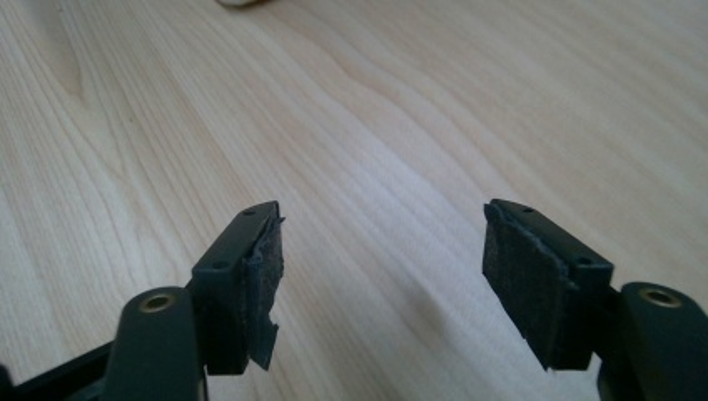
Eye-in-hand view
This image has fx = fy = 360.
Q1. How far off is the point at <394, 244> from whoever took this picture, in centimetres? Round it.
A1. roughly 14 cm

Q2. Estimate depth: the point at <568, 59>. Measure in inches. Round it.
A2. roughly 7 in

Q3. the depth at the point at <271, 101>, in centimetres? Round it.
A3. roughly 16 cm

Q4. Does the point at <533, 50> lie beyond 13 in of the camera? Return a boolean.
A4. false

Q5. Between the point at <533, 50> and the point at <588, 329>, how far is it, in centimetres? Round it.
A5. roughly 17 cm

